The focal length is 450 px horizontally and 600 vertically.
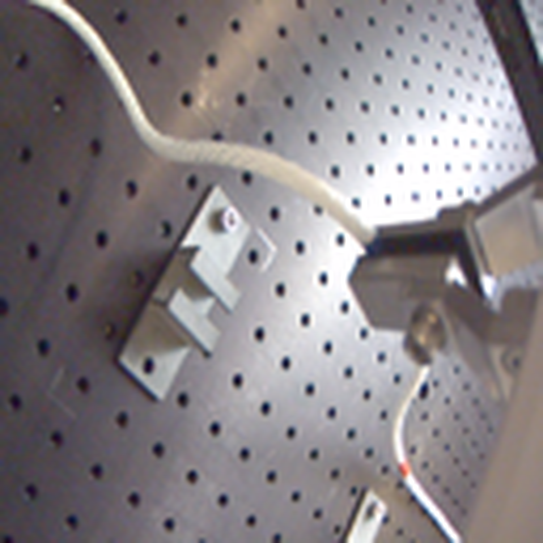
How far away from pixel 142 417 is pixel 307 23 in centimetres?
20.8

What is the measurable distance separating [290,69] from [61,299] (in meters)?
0.168

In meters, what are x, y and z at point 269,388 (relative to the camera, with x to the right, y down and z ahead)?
(-0.004, 0.051, 0.263)

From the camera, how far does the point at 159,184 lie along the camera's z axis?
0.220 m

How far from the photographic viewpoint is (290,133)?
0.879ft

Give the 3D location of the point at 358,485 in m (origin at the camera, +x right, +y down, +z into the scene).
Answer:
(0.061, 0.117, 0.311)

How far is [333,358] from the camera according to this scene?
0.292 metres

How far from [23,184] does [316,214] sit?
0.578 ft

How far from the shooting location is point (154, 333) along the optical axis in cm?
21.7

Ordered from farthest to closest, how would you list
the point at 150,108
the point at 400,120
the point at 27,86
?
the point at 400,120 > the point at 150,108 > the point at 27,86

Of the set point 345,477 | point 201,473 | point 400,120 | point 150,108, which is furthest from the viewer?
point 400,120

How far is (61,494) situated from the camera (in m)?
0.192

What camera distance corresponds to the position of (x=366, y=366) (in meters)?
0.311

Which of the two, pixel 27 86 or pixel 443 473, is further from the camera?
pixel 443 473

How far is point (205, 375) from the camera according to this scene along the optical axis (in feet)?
0.781

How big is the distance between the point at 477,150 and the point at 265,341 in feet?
0.904

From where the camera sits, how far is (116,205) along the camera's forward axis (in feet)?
0.681

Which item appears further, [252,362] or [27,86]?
[252,362]

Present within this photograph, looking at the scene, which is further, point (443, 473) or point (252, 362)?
point (443, 473)

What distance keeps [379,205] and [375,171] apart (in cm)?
1.9

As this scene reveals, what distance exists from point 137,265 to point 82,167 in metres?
0.046

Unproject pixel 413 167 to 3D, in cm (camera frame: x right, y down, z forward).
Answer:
(10.9, -6.4, 33.9)

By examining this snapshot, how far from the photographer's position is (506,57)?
0.694m
